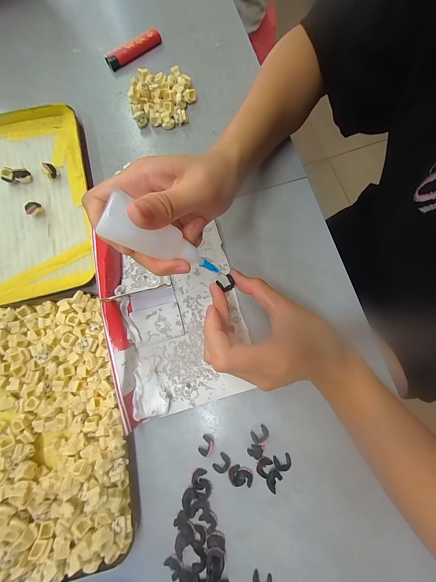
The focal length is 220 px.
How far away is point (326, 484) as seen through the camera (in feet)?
0.669

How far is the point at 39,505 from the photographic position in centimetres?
19.2

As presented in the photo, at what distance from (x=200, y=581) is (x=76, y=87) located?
0.553 meters

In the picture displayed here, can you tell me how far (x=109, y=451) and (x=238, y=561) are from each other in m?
0.149

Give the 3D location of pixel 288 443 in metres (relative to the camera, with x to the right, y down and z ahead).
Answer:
(0.068, 0.147, 0.213)

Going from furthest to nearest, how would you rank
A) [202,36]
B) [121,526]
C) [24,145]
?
[202,36]
[24,145]
[121,526]

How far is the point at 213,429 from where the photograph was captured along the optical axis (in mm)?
214

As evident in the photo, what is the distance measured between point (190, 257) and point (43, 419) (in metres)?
0.209

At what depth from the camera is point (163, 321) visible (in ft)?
0.758

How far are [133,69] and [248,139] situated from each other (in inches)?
9.49

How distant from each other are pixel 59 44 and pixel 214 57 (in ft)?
0.721

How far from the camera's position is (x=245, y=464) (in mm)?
209

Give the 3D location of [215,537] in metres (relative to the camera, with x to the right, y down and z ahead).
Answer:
(-0.002, 0.218, 0.196)

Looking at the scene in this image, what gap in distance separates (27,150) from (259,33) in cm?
83.6

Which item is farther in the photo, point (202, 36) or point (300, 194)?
point (202, 36)

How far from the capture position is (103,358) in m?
0.220

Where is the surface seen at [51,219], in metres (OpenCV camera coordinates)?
(-0.196, -0.084, 0.260)

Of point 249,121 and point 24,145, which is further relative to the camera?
point 24,145

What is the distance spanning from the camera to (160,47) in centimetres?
30.3

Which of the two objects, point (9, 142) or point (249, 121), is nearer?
point (249, 121)

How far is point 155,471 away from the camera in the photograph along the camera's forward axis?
0.210 meters

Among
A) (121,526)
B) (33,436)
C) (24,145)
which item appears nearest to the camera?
(121,526)

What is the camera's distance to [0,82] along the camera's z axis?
11.72 inches
